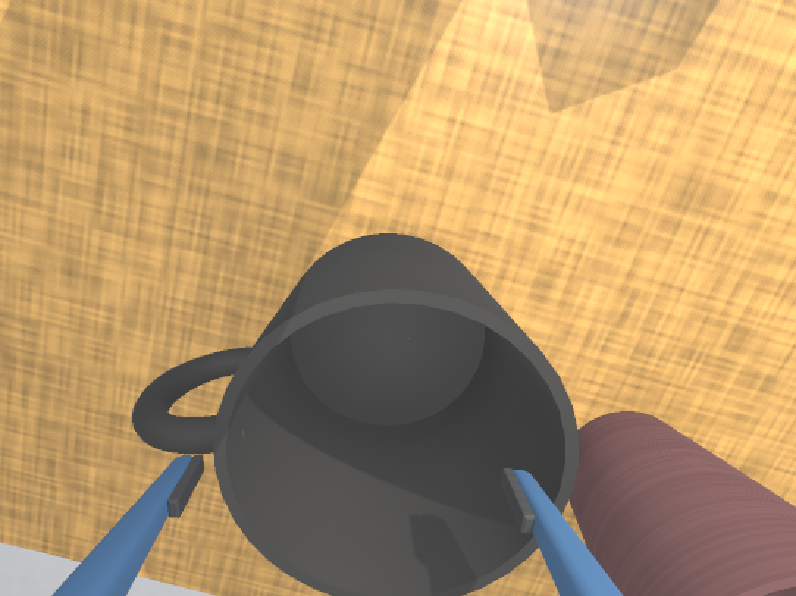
pixel (517, 6) side relative to gripper (left/right): right
sideways offset of the mug at (379, 427) from fingertips (mm): 9 right
finger alignment to the cup at (702, 551) (mm): 92 right, 27 down
gap fingertips pixel (381, 85) (mm): 133
Own-frame vertical end effector shift toward pixel (517, 6): up
the mug at (379, 427) ahead of fingertips along the gripper's axis (mm): 84
